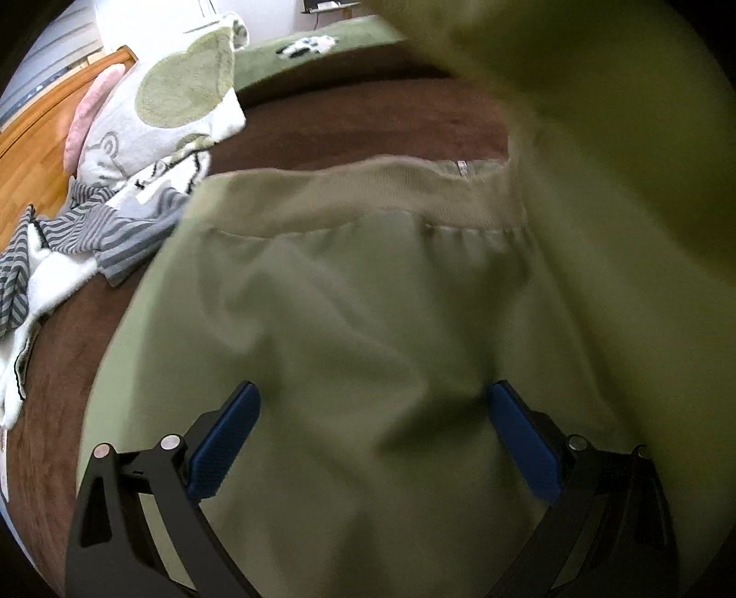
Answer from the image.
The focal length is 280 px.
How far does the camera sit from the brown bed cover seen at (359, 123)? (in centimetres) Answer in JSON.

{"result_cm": 30.2}

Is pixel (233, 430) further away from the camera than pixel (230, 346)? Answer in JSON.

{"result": false}

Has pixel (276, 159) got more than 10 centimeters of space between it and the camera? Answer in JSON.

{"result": true}

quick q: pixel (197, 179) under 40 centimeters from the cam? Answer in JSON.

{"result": true}

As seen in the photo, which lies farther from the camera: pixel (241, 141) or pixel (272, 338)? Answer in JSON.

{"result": "pixel (241, 141)"}

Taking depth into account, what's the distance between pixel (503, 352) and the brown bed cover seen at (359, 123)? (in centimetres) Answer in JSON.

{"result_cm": 31.9}

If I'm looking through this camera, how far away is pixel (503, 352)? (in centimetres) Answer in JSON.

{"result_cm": 11.3}

